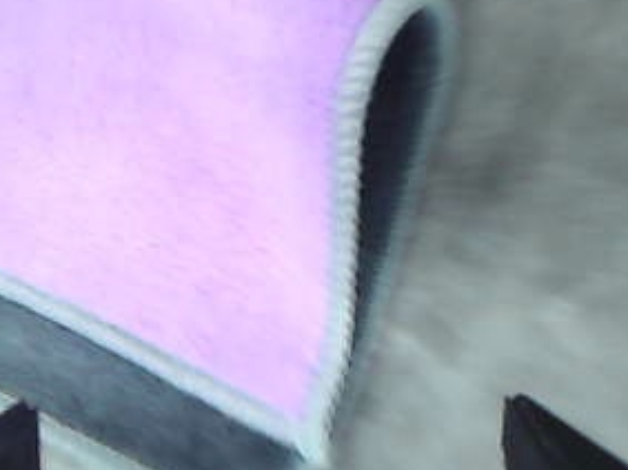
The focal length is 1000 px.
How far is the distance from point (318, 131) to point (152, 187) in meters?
0.049

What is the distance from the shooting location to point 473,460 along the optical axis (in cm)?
19.5

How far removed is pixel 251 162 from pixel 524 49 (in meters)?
0.057

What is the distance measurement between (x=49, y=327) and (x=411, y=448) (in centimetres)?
9.8

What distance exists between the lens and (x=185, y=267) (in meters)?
0.214

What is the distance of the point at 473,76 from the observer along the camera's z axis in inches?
7.60

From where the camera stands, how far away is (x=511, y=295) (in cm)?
19.1

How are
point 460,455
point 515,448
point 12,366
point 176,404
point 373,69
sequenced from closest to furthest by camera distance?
point 515,448, point 373,69, point 460,455, point 176,404, point 12,366

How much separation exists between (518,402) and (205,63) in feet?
0.340

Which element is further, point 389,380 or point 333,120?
point 389,380

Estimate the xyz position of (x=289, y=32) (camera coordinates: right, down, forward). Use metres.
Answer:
(-0.005, -0.038, 0.185)

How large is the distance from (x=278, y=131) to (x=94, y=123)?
0.053 meters

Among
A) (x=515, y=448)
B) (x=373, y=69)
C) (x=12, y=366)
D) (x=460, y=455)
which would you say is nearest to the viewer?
(x=515, y=448)

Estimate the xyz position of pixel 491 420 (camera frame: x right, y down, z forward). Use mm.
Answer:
(33, 35, 193)

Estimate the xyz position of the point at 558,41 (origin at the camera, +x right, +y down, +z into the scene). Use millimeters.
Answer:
(45, -36, 186)

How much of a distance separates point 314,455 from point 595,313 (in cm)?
6.2

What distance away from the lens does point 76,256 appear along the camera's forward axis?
23.0cm

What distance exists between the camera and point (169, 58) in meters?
0.208

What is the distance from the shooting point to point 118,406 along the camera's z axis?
23.2 centimetres

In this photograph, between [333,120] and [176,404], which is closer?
[333,120]

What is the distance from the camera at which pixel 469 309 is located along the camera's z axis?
0.639 ft

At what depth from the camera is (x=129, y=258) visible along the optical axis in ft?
0.729

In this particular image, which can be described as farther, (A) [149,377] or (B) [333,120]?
(A) [149,377]
